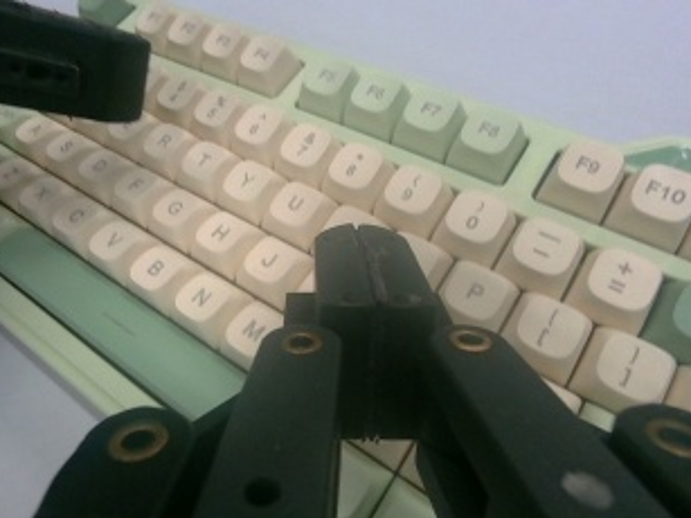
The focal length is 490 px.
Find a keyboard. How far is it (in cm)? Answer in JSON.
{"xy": [120, 233], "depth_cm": 15.0}
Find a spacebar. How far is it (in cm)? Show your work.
Position in the image: (165, 359)
Opposite edges: (95, 350), (131, 298)
Apparent size = sqrt((131 - 95)^2 + (350 - 298)^2) = 63 px
Real size ≈ 1.7 cm
Depth = focal length * real size / apparent size = 490 * 1.7 / 63 = 13.2 cm
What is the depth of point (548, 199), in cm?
13.5
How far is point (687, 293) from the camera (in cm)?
11.0
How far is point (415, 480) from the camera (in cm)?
10.6
